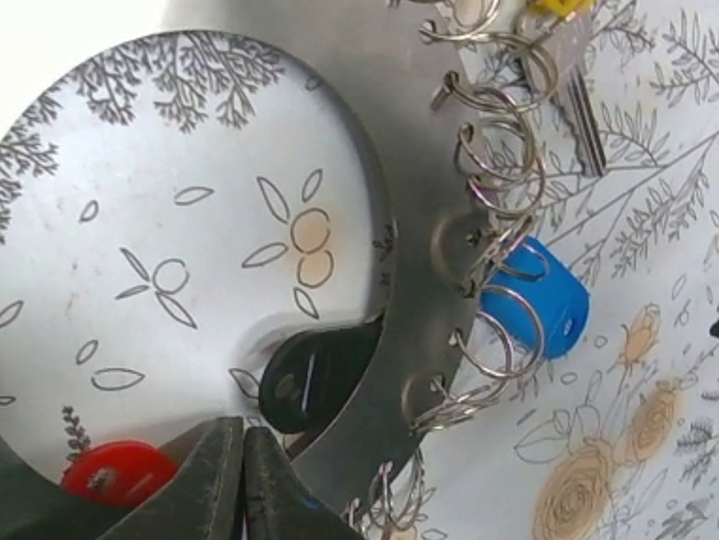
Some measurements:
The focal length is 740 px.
The point at (357, 231) is further than the point at (27, 516) by how much in cm? around 4 centimeters
The point at (665, 352) is further than the point at (91, 108) by how much in cm? around 14 centimeters
Work out how far the point at (302, 280) is from the camera's viewpoint. (in cm) around 15 centimeters
depth of the point at (410, 99)
(in cm) around 16 centimeters
From this vantage point, how far off is the point at (572, 393) in cm? around 23 centimeters
How far apart, point to point, are the point at (572, 393) and the point at (91, 108) in cm? around 16 centimeters
If you measured straight from the point at (302, 280) to the point at (410, 99) with a ruler, what would you get in cm? around 4 centimeters
